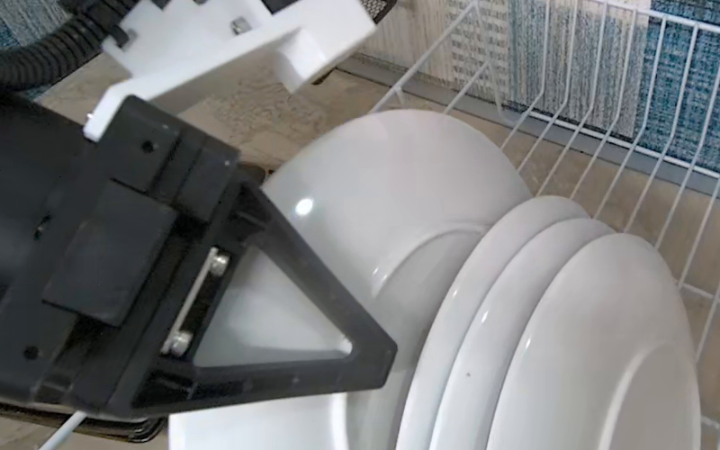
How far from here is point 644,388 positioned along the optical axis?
245mm

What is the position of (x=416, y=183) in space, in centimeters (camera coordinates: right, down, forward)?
(2.4, -1.6, 24.3)

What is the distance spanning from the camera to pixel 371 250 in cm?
22.7

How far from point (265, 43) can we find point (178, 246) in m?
0.06

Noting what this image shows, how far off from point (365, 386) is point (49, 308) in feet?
0.31

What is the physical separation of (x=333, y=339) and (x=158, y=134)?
8.6 centimetres

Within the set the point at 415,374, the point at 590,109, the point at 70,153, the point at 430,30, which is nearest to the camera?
the point at 70,153

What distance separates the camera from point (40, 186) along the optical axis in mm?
168

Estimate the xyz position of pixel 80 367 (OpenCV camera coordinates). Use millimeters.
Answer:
(-62, 31, 168)

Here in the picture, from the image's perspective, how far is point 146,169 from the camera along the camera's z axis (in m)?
0.16

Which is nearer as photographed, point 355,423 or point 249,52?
point 249,52

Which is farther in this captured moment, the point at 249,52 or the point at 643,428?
the point at 643,428

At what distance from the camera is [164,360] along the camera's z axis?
0.18m

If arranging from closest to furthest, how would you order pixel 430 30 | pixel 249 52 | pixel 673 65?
pixel 249 52
pixel 673 65
pixel 430 30

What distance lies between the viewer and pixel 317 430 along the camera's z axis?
0.716 ft

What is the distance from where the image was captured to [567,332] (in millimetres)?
225

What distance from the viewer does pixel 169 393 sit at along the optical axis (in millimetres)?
182

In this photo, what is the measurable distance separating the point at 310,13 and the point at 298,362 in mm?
104

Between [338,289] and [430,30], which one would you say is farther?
[430,30]

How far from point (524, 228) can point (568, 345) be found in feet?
0.16

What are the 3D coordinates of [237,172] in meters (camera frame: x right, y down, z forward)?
(-0.031, -0.014, 0.182)

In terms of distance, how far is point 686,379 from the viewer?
274mm

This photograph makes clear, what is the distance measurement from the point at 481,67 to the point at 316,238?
0.38 metres
